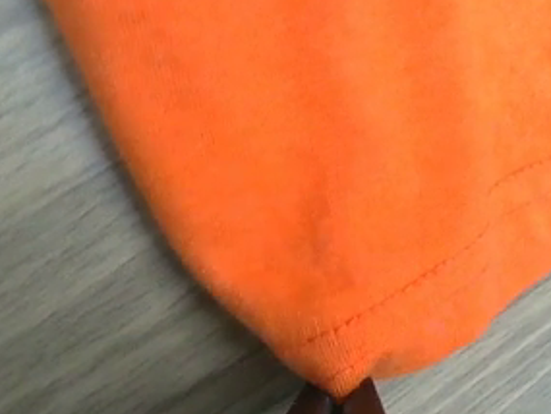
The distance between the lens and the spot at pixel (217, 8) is 113 mm.
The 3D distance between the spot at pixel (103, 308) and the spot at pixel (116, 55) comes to 42 mm.
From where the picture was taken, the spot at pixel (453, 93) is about 133 mm away.
